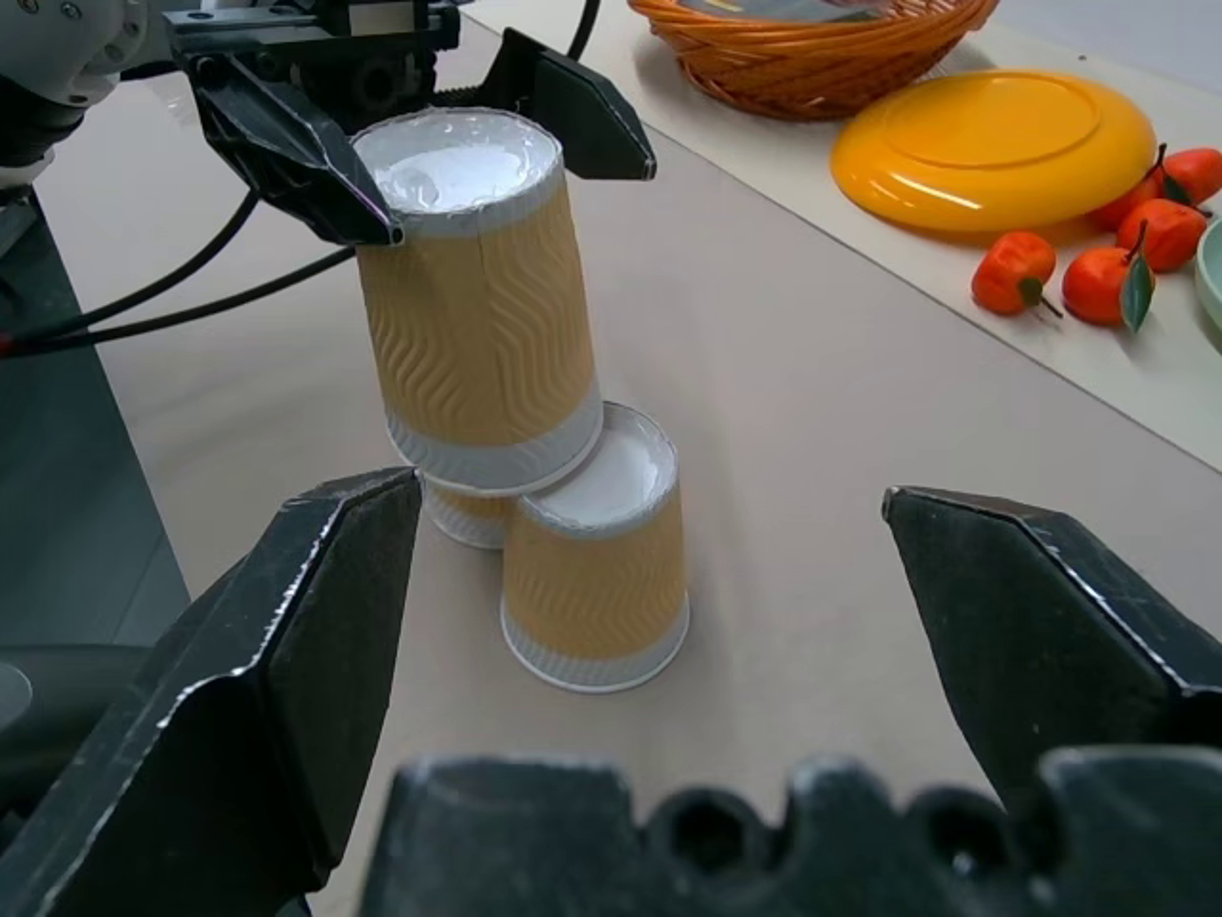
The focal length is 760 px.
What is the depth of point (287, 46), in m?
0.19
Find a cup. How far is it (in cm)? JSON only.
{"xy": [596, 612], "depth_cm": 23.7}
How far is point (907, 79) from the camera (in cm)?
54.2
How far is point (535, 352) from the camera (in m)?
0.20
